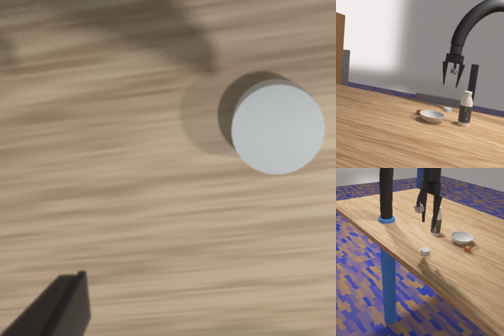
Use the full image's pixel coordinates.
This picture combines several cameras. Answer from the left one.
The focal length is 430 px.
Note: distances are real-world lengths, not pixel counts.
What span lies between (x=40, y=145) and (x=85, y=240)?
54 mm

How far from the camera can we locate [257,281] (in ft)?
0.724

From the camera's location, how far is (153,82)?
195 millimetres

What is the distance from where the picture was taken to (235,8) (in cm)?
17.8

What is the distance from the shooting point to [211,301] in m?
0.230

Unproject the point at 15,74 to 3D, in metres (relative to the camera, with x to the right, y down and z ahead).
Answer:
(-0.069, -0.043, 0.205)

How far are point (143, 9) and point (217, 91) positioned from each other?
46 millimetres

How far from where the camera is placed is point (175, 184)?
0.689 feet

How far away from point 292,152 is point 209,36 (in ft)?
0.200

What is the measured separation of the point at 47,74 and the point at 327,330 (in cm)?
19.2

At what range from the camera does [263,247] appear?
21.4cm

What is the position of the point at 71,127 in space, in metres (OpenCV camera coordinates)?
(-0.045, -0.019, 0.209)

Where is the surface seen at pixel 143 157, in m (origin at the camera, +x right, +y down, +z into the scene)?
(-0.011, -0.005, 0.208)

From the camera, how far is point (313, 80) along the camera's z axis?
182 millimetres

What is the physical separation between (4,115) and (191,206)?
98 millimetres

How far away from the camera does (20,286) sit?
24.6cm

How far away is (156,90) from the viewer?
196mm
